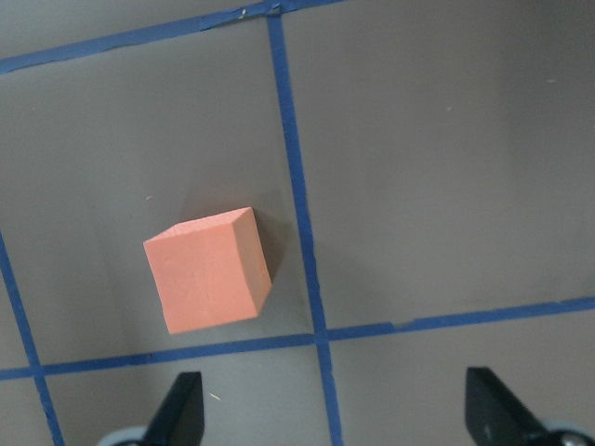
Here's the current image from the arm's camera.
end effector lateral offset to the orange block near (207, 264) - left by 7.7 cm
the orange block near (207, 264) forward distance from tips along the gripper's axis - 14.0 cm
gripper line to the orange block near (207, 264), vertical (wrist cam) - up by 1.6 cm
